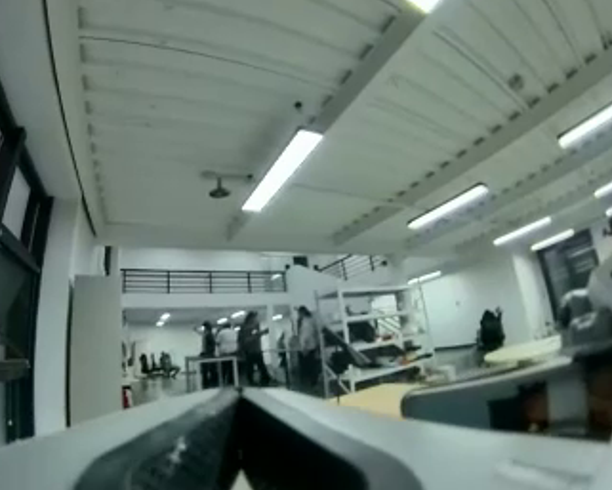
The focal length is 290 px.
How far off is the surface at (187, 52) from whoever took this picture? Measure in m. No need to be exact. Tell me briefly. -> About 1.4 m.
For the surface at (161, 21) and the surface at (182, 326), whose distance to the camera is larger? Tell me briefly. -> the surface at (182, 326)
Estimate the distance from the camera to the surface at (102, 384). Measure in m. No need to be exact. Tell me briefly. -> Roughly 1.6 m from the viewpoint.
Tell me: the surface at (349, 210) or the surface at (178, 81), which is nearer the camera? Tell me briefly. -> The surface at (178, 81) is in front.
